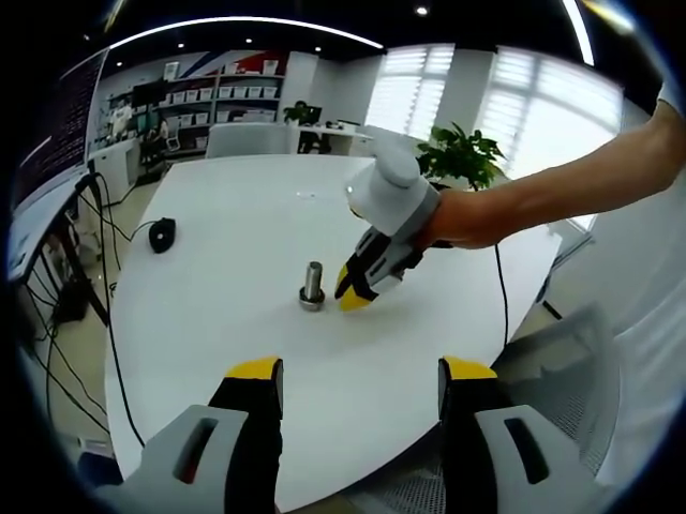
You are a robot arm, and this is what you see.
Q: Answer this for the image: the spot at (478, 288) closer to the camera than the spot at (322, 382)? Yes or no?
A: no
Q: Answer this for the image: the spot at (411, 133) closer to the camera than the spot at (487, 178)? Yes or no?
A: no
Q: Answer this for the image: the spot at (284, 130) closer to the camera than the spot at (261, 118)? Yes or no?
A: yes
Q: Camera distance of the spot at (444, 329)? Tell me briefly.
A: 32 centimetres, roughly.
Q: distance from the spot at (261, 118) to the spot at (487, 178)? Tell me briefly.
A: Just about 443 centimetres.
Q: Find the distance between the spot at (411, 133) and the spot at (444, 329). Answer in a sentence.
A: It's about 369 centimetres.
